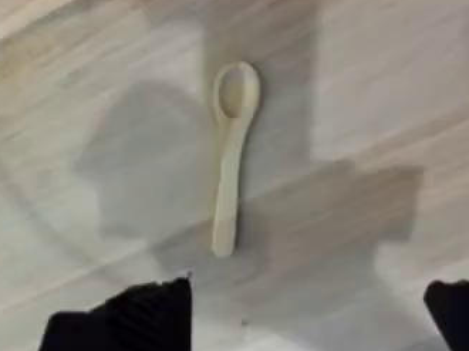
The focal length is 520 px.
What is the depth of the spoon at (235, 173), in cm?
29.8
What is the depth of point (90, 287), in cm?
33.0
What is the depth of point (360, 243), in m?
0.316
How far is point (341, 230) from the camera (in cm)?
31.3
